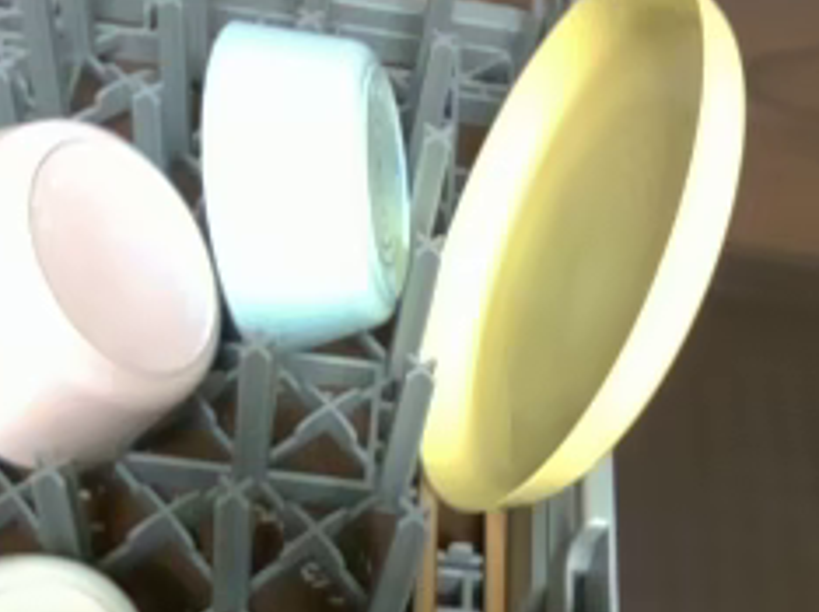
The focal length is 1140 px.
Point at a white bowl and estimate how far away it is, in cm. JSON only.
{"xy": [40, 257], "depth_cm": 33.5}
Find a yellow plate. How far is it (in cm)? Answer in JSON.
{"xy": [600, 190], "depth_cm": 39.0}
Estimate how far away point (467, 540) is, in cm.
43.0
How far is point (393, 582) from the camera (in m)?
0.36
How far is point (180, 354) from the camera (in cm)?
37.3
